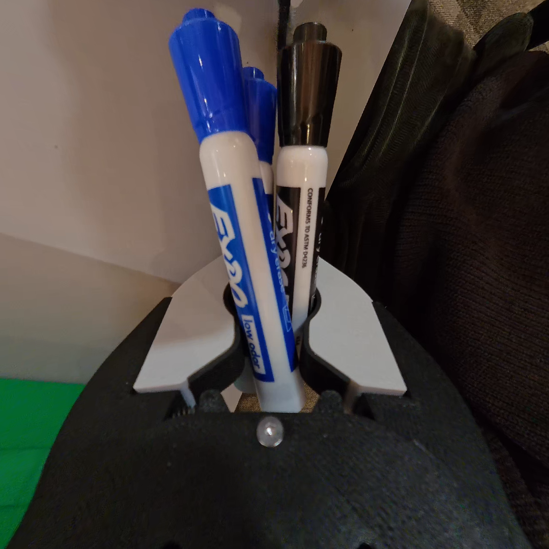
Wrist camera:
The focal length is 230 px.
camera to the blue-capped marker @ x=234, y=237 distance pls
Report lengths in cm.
6.8
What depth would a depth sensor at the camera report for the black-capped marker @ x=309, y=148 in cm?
7.0
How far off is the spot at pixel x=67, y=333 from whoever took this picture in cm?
14.7
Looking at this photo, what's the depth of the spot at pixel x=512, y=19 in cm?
25.1
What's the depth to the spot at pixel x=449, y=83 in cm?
24.5
